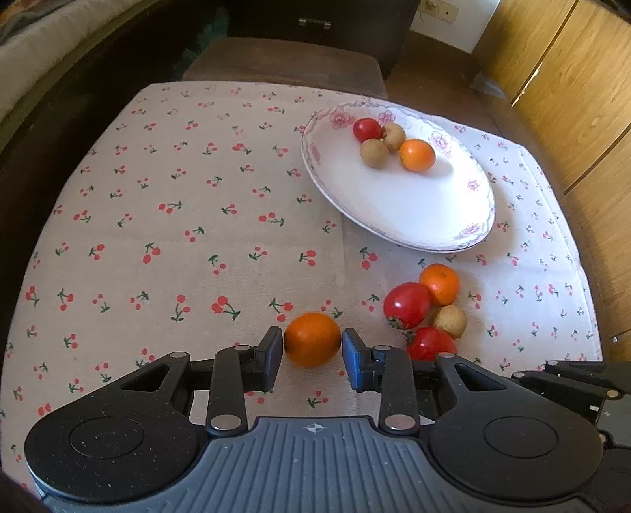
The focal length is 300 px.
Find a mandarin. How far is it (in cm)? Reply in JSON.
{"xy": [312, 339], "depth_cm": 14.6}
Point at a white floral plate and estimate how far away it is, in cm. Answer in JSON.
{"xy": [441, 209], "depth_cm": 25.6}
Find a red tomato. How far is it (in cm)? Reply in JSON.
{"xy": [406, 303], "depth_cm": 18.5}
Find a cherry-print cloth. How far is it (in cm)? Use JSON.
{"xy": [191, 232], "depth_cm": 20.5}
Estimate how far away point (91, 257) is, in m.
0.176
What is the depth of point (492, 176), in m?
0.312
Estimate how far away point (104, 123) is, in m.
0.275
